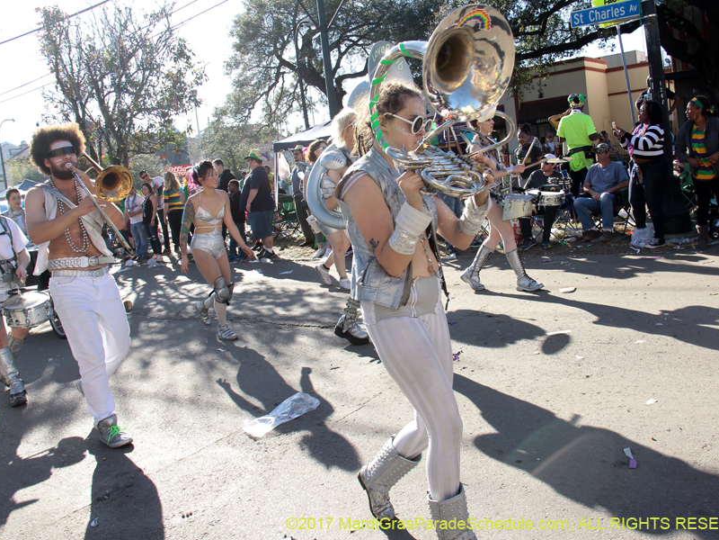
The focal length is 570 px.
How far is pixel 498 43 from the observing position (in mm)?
2309

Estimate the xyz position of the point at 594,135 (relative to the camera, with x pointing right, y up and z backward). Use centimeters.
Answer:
(410, 234, -983)

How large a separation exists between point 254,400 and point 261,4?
82.8 ft

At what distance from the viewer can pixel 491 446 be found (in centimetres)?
336

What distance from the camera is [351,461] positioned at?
134 inches

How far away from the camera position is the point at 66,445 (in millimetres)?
4184

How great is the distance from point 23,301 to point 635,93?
108 ft

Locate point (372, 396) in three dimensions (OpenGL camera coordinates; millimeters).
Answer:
(100, -964, -4323)

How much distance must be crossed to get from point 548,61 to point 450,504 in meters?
19.2

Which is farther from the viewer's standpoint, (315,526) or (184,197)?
(184,197)

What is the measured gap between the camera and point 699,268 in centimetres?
668

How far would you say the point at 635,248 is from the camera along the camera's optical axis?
819cm

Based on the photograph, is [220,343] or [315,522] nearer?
[315,522]

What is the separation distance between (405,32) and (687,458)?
853 inches

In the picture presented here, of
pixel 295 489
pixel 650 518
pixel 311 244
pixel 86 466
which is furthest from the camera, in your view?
pixel 311 244

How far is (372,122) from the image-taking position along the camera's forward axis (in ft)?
7.81

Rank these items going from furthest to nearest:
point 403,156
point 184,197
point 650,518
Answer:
point 184,197 > point 650,518 > point 403,156

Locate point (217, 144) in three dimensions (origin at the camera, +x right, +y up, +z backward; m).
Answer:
(-9.95, 8.81, -39.99)

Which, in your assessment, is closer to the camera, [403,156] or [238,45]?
[403,156]

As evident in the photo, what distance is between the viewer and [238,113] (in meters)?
28.8

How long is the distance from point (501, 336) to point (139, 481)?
11.0 feet

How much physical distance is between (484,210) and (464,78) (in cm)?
55

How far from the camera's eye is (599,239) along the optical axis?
355 inches
